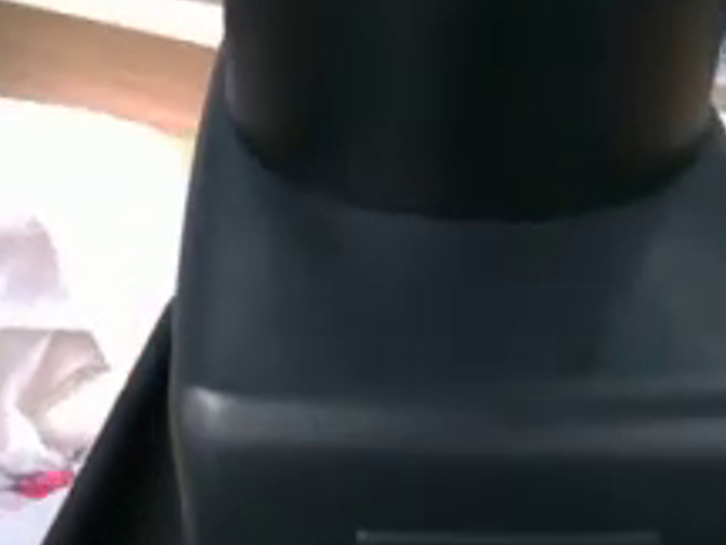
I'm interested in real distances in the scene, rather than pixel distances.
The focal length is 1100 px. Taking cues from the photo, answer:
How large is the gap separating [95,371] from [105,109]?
24.7cm

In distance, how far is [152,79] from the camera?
26.23 inches

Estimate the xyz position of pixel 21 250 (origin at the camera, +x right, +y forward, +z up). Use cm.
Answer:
(-14.6, 47.1, 0.8)

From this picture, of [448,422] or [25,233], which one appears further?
[25,233]

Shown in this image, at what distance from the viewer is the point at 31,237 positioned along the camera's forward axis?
46.0 centimetres

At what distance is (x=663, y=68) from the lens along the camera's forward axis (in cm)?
6.2

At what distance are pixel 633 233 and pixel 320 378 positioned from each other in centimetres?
2.1

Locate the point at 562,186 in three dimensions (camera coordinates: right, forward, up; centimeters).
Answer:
(1.1, 6.3, 0.5)

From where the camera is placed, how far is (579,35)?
0.06 metres

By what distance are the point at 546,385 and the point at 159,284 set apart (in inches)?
15.14

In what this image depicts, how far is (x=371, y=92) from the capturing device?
61 mm

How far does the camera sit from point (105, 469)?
3.60 inches

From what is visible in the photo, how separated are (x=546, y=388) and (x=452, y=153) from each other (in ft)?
0.05

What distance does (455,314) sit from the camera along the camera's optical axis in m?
0.06

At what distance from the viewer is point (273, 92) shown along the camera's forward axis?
0.214 feet

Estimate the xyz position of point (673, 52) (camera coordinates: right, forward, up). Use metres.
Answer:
(0.017, 0.062, 0.012)

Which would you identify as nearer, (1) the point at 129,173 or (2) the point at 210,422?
(2) the point at 210,422

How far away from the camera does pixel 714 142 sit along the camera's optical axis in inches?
2.85

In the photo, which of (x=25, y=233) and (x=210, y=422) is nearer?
(x=210, y=422)
